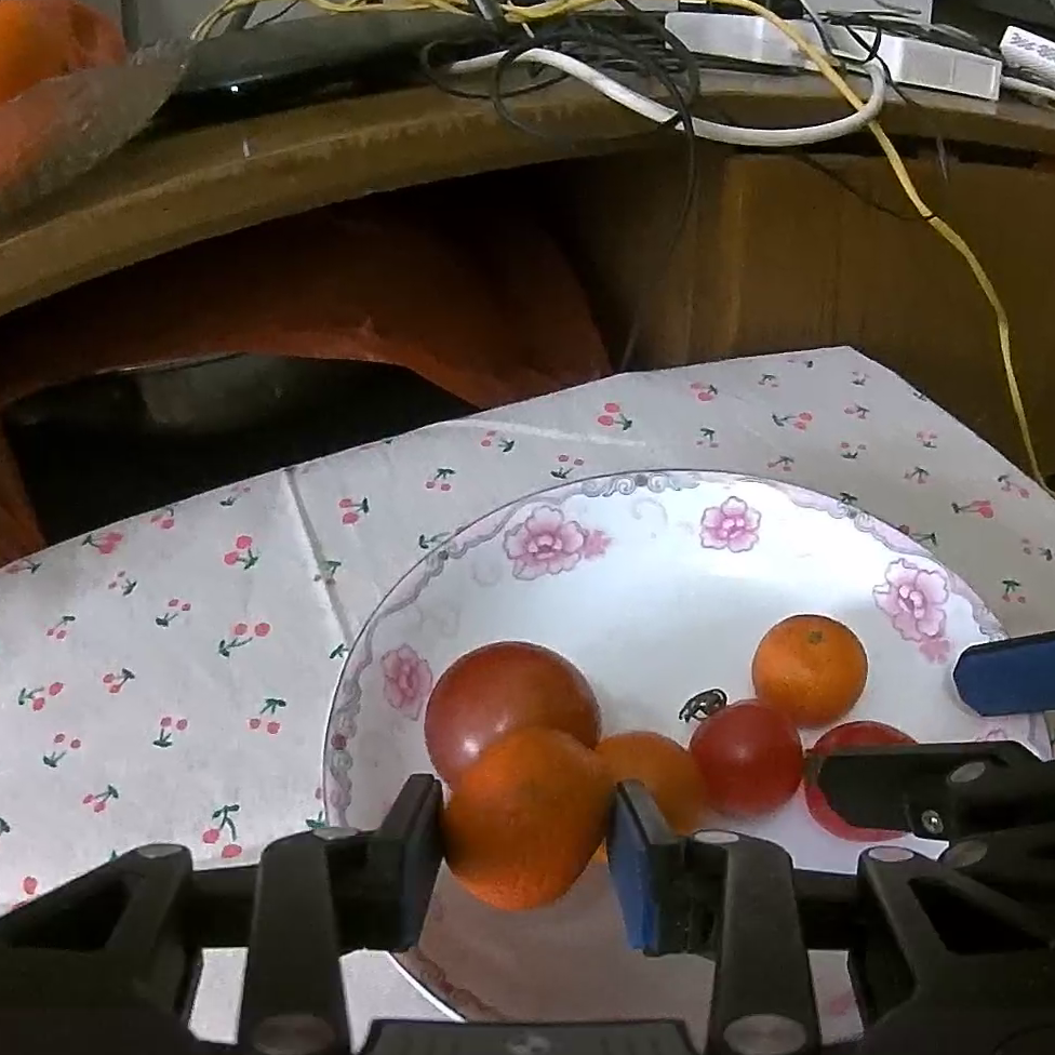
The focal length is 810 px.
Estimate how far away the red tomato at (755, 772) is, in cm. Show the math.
Actual span ≈ 2.8 cm
Endpoints: (728, 704), (770, 811)
Span in the image = √((770 − 728)² + (811 − 704)²) = 115 px
Distance = focal length × actual span / span in the image = 810 × 2.8 / 115 = 19.7 cm
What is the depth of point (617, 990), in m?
0.166
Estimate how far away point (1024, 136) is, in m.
0.343
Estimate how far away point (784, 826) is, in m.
0.194
